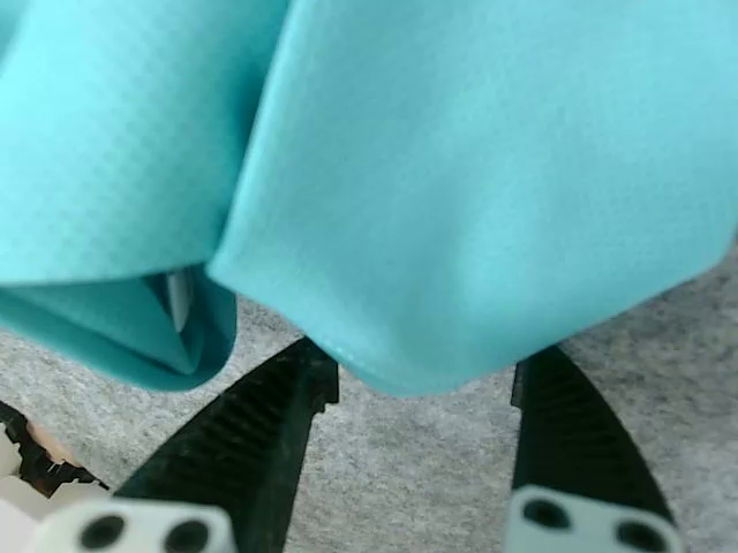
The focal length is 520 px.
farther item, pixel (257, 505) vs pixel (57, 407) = Pixel (57, 407).
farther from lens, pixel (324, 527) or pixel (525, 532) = Pixel (324, 527).
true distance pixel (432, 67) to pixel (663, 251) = 4.4 cm.
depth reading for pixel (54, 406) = 21.1 cm.
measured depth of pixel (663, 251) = 7.8 cm.
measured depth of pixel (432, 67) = 7.1 cm.
